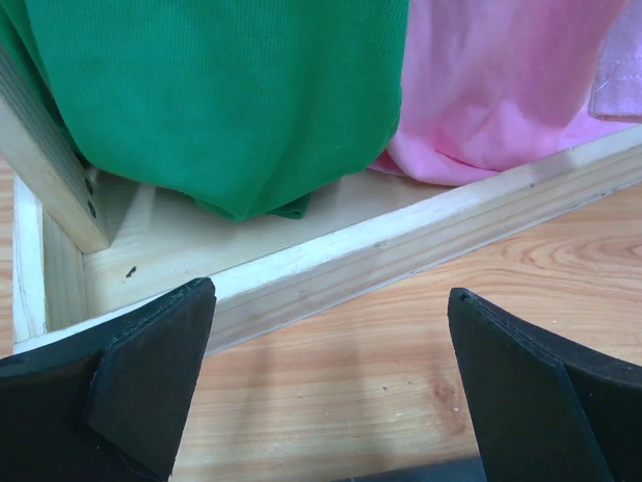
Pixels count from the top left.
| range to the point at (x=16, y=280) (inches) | 7.8 |
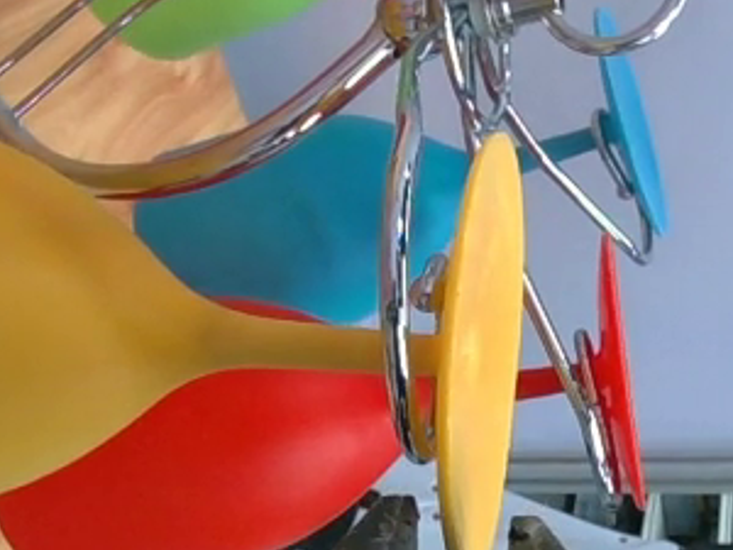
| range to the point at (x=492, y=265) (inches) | 5.9 |
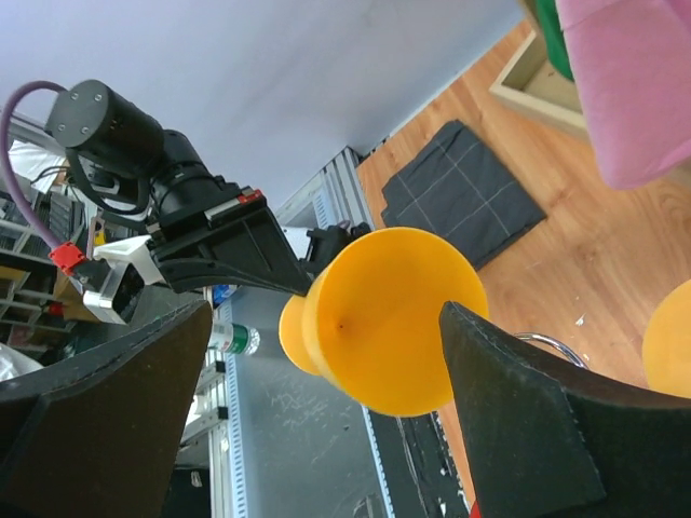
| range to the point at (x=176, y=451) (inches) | 4.7 |
